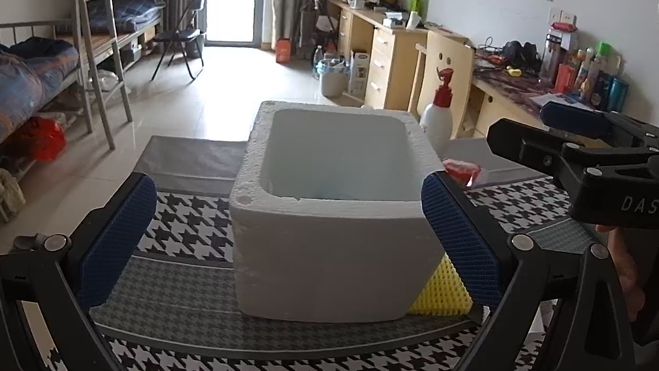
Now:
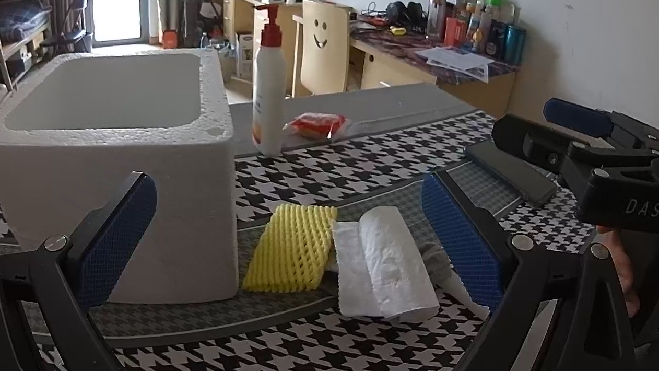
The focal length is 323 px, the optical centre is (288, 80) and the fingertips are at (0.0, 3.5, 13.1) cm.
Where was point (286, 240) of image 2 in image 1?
[444, 274]
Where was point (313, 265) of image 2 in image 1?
[466, 295]
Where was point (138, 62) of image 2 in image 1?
[343, 119]
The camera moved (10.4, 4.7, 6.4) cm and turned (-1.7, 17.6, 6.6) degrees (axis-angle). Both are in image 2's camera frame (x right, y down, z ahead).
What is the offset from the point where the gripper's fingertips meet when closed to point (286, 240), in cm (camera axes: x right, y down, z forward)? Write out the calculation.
Match in image 1: (444, 274)
Lens distortion: too large to triangulate
Estimated depth ~ 26.1 cm
Right of the camera ~ -0.2 cm
Down from the camera ~ 14.1 cm
Offset = (right, down, depth) - fingertips = (-0.2, 14.1, 26.1) - (0.0, 3.5, 13.1) = (-0.2, 10.6, 13.0) cm
Would closing now pinch that exact spot? no
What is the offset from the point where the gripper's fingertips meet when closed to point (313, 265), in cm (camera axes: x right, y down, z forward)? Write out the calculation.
Match in image 1: (466, 295)
Lens distortion: too large to triangulate
Estimated depth ~ 22.1 cm
Right of the camera ~ 1.9 cm
Down from the camera ~ 14.4 cm
Offset = (right, down, depth) - fingertips = (1.9, 14.4, 22.1) - (0.0, 3.5, 13.1) = (1.9, 10.9, 9.0) cm
Would closing now pinch that exact spot? no
